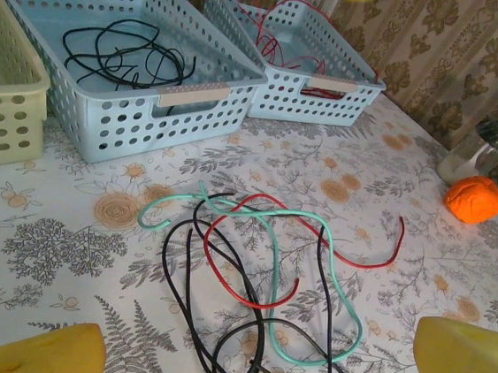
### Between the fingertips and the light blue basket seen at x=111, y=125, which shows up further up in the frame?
The light blue basket seen at x=111, y=125.

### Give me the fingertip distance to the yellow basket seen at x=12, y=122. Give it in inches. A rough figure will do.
11 in.

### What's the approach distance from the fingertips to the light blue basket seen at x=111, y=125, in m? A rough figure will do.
0.23 m.

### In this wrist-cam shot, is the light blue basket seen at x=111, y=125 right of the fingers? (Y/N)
N.

